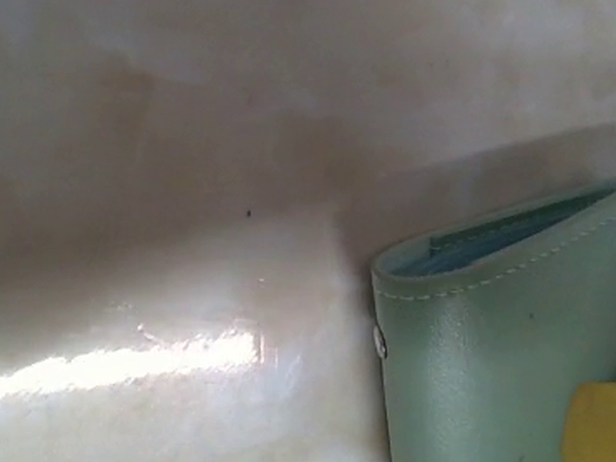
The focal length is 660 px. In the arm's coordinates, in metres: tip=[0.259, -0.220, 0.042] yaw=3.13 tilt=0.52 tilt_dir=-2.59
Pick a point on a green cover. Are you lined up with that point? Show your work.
Green cover: at (533, 299)
Spot straight below the gripper: (168, 331)
Gap right in the image ≈ 0.064 m
Gap up in the image ≈ 0.004 m
Image right, in the arm's axes = (cos(yaw), sin(yaw)) = (cos(3.13), sin(3.13)) = (-1.000, 0.012)
Image up, in the arm's axes = (-sin(yaw), cos(yaw)) = (-0.012, -1.000)
Move = gap right * image right + gap up * image up = 0.064 * (-1.000, 0.012) + 0.004 * (-0.012, -1.000) = (-0.064, -0.003) m
Goal = tip + move = (0.259, -0.220) + (-0.064, -0.003) = (0.195, -0.223) m
Length of the move = sqrt((-0.064)^2 + (-0.003)^2) = 0.064 m
Lined up (within 0.02 m)? 0.064 >= 0.02, so no
